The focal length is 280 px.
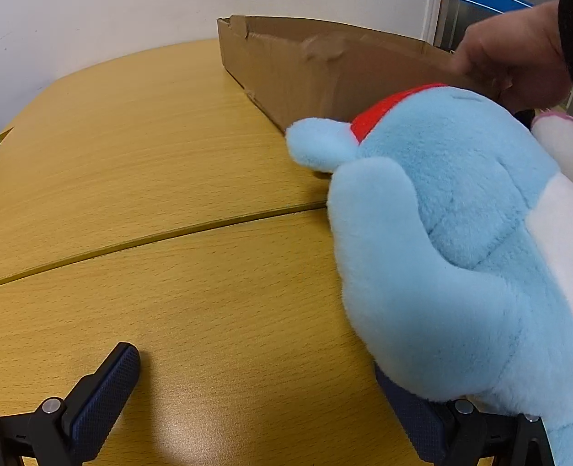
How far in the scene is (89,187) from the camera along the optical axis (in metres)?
0.163

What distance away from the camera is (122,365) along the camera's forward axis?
8.4cm

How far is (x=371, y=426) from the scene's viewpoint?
0.091 meters

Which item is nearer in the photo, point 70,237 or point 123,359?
point 123,359

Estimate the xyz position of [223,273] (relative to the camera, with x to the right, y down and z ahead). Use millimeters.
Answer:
(-30, 19, 132)

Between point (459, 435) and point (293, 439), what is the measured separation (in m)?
0.063

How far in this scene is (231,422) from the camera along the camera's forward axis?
0.290 ft

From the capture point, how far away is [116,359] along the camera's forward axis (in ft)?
0.270

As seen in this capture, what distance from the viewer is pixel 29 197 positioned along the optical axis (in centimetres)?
15.5

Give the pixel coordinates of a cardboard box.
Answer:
[308, 67]

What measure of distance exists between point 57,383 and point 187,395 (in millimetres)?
65

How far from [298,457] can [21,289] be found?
0.172 metres

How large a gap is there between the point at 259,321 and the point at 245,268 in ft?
0.094

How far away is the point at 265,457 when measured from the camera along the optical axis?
0.080 meters

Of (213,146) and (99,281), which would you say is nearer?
(99,281)

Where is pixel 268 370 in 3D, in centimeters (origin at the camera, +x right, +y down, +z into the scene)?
(-0.7, 5.5, 10.4)

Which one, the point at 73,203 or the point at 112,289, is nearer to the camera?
the point at 112,289

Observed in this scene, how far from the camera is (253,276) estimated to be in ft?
0.433
